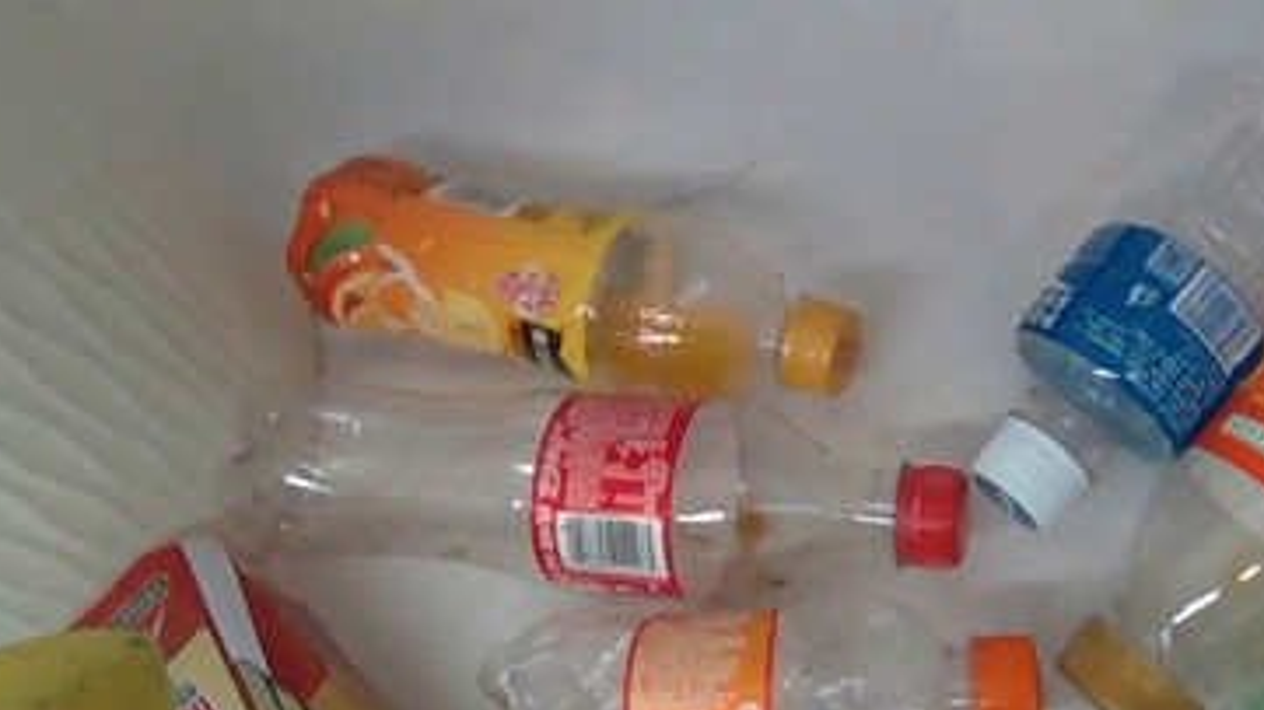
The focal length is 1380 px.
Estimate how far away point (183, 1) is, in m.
0.652
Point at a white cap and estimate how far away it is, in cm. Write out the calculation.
Pixel: (1024, 470)
Edge pixels: (989, 445), (1070, 506)
Apparent span = √((1070 - 989)² + (506 - 445)²) = 101 px
True span ≈ 2.9 cm
Depth = focal length · true span / apparent span = 1380 · 2.9 / 101 = 39.6 cm
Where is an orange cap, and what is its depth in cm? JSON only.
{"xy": [1006, 669], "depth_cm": 37.7}
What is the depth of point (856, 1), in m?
0.565
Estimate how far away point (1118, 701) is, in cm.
36.7
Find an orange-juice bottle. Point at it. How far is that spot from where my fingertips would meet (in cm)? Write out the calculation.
Where the fingertips would meet: at (853, 708), depth ≈ 9.4 cm
Orange-juice bottle: at (624, 302), depth ≈ 44.8 cm
Ahead = object depth - fingertip depth = 44.8 - 9.4 = 35.4 cm
Right of the fingertips ≈ -6.9 cm
Down from the fingertips ≈ -0.6 cm
Straight-line distance = √(ahead² + right² + down²) = √(35.4² + (-6.9)² + (-0.6)²) = 36.1 cm
